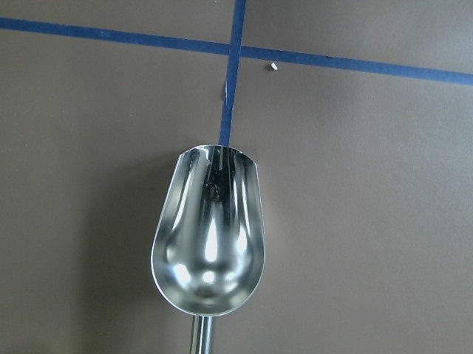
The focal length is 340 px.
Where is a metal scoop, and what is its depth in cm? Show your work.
Pixel: (208, 254)
Endpoints: (152, 249), (264, 249)
Apparent span = 264 - 152 = 112 px
Real span ≈ 9.8 cm
Depth = focal length * real span / apparent span = 340 * 9.8 / 112 = 29.8 cm
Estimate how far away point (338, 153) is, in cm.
32.9
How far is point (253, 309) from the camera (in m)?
0.340
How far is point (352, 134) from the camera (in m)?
0.327
